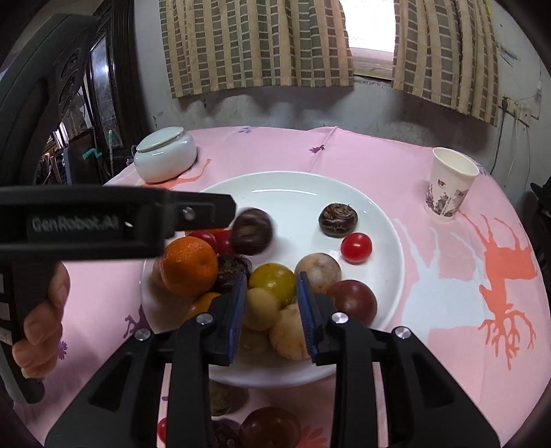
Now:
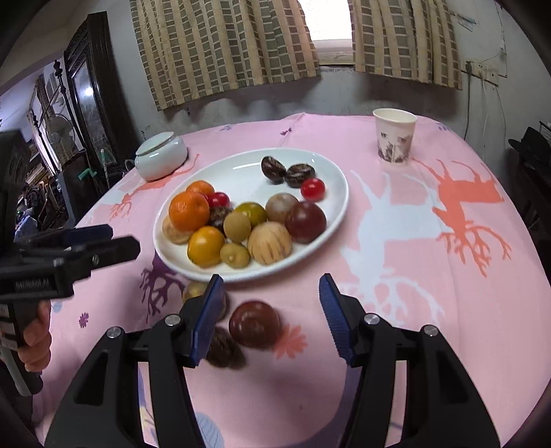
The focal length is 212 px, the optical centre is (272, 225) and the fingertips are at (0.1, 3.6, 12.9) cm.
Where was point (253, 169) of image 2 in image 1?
[276, 195]
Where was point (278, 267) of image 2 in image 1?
[310, 379]
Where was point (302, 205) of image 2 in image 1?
[350, 288]
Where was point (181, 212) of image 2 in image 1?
[180, 270]
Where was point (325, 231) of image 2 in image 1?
[373, 322]
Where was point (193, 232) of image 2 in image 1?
[194, 299]
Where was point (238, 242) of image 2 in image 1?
[259, 331]
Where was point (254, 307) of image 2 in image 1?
[271, 422]
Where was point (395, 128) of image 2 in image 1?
[457, 179]
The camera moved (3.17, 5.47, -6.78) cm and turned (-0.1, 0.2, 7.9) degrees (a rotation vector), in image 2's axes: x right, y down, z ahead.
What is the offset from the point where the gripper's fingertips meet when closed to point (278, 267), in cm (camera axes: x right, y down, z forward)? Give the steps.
In image 1: (310, 379)
Lens distortion: too large to triangulate
Depth ~ 16.9 cm
Right of the camera = (x - centre x) * depth / focal length = (278 - 272) * 16.9 / 212 = 0.5 cm
Down from the camera = (y - centre y) * depth / focal length = (267 - 225) * 16.9 / 212 = 3.3 cm
Offset = (right, down, depth) - fingertips = (0.5, 3.3, 16.9) - (0.1, 3.6, 12.9) = (0.4, -0.3, 4.0) cm
Is that point where the fingertips would close? no
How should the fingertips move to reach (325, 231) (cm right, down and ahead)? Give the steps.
In image 1: (373, 322)
Lens distortion: too large to triangulate
Depth ~ 18.7 cm
Right of the camera = (x - centre x) * depth / focal length = (325 - 272) * 18.7 / 212 = 4.7 cm
Down from the camera = (y - centre y) * depth / focal length = (231 - 225) * 18.7 / 212 = 0.5 cm
Offset = (right, down, depth) - fingertips = (4.7, 0.5, 18.7) - (0.1, 3.6, 12.9) = (4.6, -3.1, 5.8) cm
Is that point where the fingertips would close? no
